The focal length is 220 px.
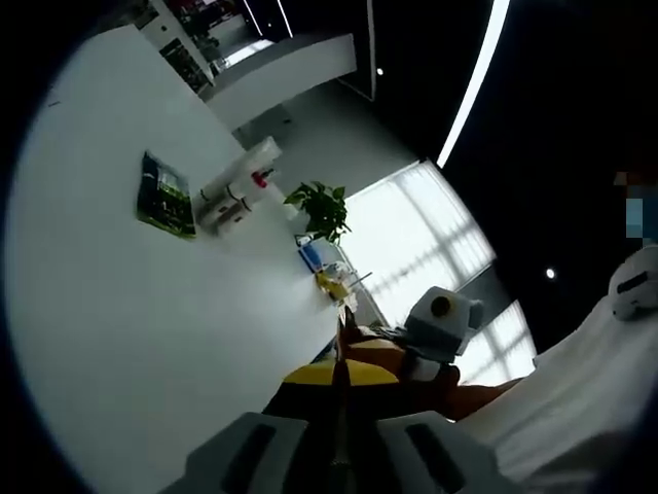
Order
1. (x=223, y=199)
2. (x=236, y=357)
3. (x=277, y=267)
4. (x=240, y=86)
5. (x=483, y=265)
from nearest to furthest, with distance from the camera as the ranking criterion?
(x=236, y=357)
(x=223, y=199)
(x=277, y=267)
(x=240, y=86)
(x=483, y=265)

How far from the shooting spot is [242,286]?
35.1 centimetres

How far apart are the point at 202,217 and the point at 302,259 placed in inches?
27.74

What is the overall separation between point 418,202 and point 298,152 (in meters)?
1.808

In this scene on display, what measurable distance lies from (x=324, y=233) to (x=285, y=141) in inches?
93.87

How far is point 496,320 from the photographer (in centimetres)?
233.7

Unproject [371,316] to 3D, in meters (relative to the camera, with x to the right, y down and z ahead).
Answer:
(0.385, 0.646, 2.454)

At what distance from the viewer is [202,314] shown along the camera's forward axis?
217 millimetres

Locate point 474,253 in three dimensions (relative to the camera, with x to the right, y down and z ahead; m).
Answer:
(1.812, -0.095, 2.494)

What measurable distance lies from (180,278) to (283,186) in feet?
9.241

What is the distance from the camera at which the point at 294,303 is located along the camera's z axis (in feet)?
1.847

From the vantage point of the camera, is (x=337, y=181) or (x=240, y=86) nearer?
(x=240, y=86)

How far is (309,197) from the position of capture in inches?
47.47

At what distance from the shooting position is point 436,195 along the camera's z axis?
2641 mm

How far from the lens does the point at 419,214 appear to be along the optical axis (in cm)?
263.0

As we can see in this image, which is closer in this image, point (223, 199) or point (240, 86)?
point (223, 199)

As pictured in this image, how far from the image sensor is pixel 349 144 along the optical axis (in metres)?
2.781

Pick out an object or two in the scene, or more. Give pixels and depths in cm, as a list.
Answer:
- plant (321, 209): 117.8 cm
